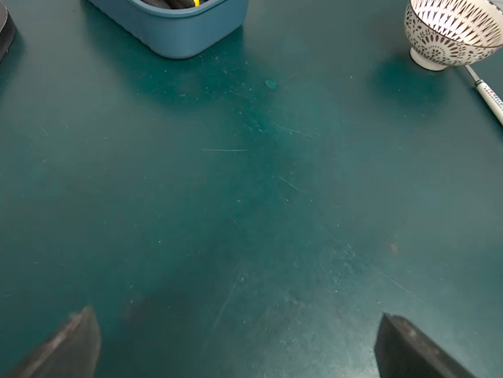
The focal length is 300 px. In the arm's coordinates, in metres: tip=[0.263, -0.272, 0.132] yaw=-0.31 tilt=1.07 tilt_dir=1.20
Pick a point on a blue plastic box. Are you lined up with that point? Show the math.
Blue plastic box: at (177, 33)
Going straight down, the gripper lands at: (220, 357)
Offset right in the picture ≈ -0.054 m
Offset up in the picture ≈ 0.267 m
Picture right, in the arm's axes = (cos(yaw), sin(yaw)) = (cos(-0.31), sin(-0.31)) = (0.952, -0.305)
Picture up, in the arm's axes = (-sin(yaw), cos(yaw)) = (0.305, 0.952)
Move = offset right × picture right + offset up × picture up = -0.054 × (0.952, -0.305) + 0.267 × (0.305, 0.952) = (0.030, 0.271) m
Target = tip + move = (0.263, -0.272) + (0.030, 0.271) = (0.293, -0.001) m
Distance to move = √(0.030² + 0.271²) = 0.273 m
Lined up (within 0.02 m)? 0.273 ≥ 0.02, so no
